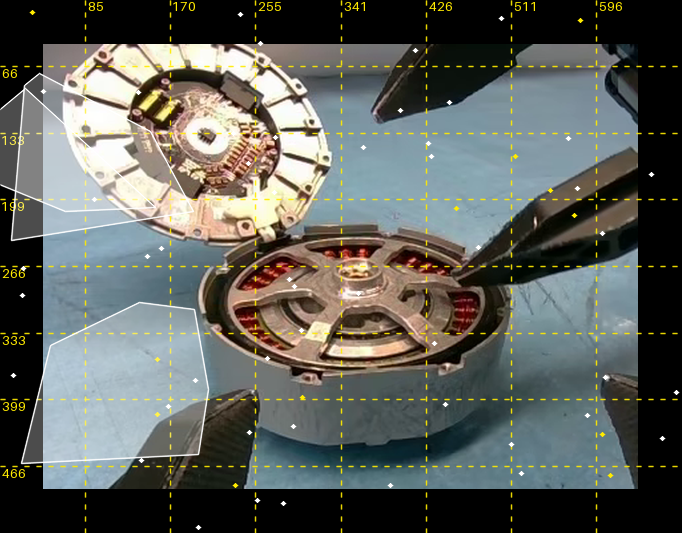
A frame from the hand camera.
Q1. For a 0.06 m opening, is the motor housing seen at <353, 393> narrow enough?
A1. No

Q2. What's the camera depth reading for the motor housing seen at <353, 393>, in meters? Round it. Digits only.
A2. 0.13

